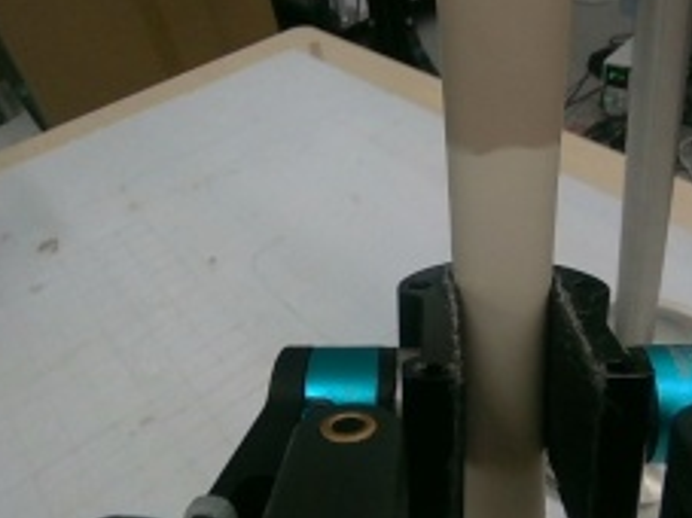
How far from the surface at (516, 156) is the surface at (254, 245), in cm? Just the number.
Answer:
44.5
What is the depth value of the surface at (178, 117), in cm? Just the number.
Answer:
72.0
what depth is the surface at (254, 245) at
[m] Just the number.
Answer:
0.515
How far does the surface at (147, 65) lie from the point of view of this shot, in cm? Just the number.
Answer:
207.0
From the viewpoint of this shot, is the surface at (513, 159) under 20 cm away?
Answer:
Yes
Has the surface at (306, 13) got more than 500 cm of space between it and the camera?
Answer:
No
